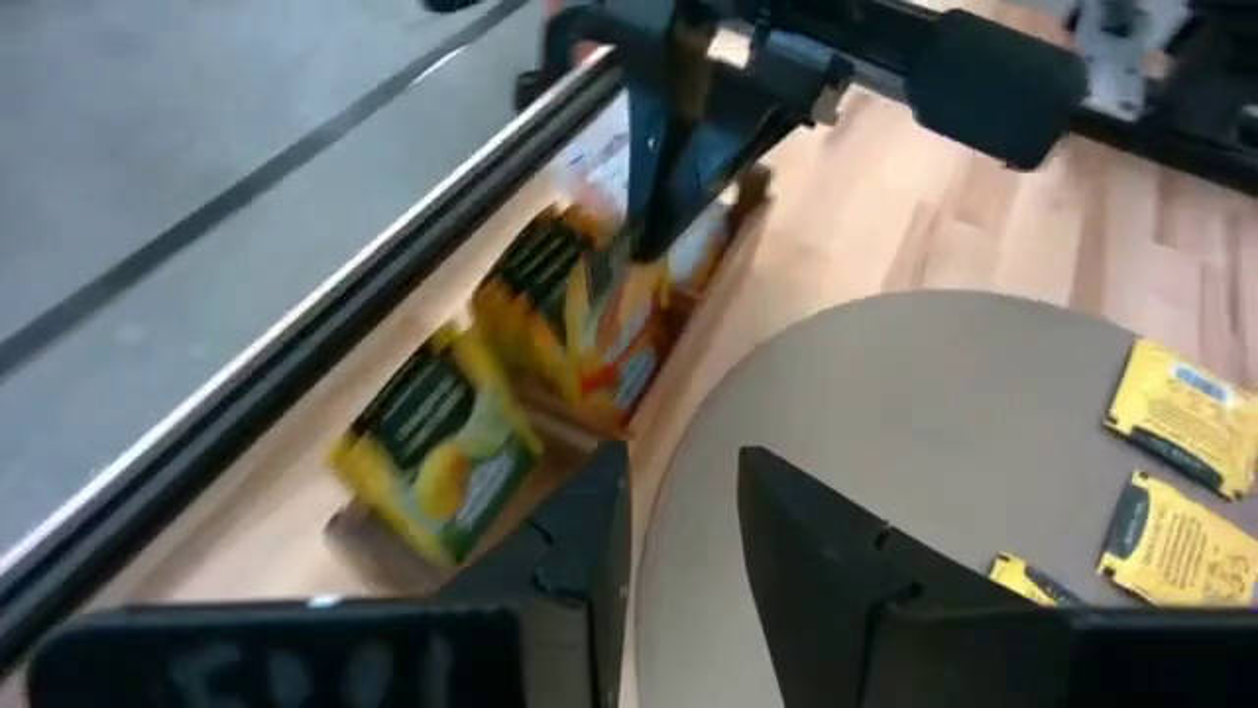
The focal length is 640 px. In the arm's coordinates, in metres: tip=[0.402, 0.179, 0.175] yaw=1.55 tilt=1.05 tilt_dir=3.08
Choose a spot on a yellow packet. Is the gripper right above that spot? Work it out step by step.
Yellow packet: pixel (1182, 412)
Going straight down, the gripper lands at: (630, 697)
Gap right in the image ≈ 0.281 m
Gap up in the image ≈ 0.132 m
Image right, in the arm's axes = (cos(yaw), sin(yaw)) = (cos(1.55), sin(1.55)) = (0.021, 1.000)
Image up, in the arm's axes = (-sin(yaw), cos(yaw)) = (-1.000, 0.021)
Move = gap right × image right + gap up × image up = 0.281 × (0.021, 1.000) + 0.132 × (-1.000, 0.021) = (-0.126, 0.284) m
Target = tip + move = (0.402, 0.179) + (-0.126, 0.284) = (0.276, 0.463) m
Distance to move = √((-0.126)² + 0.284²) = 0.311 m
Lined up (within 0.02 m)? 0.311 ≥ 0.02, so no
